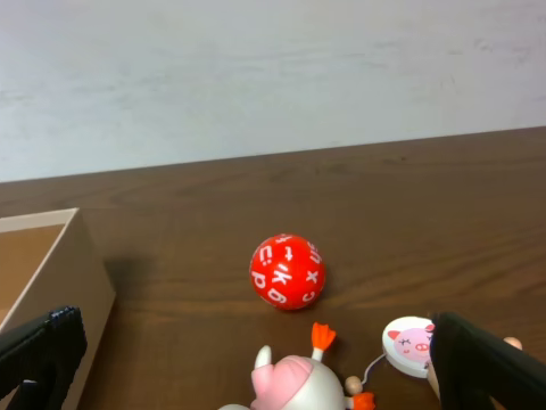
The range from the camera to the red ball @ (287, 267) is 28 centimeters.
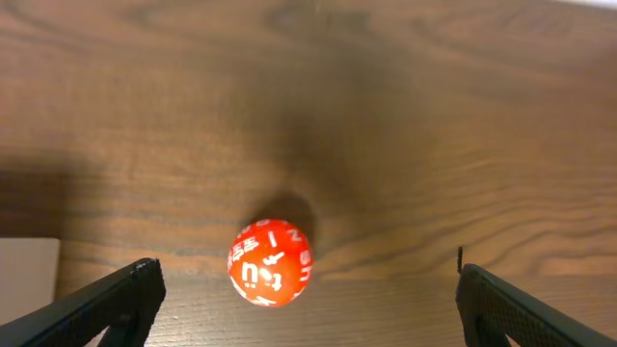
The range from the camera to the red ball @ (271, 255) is 21 centimeters.
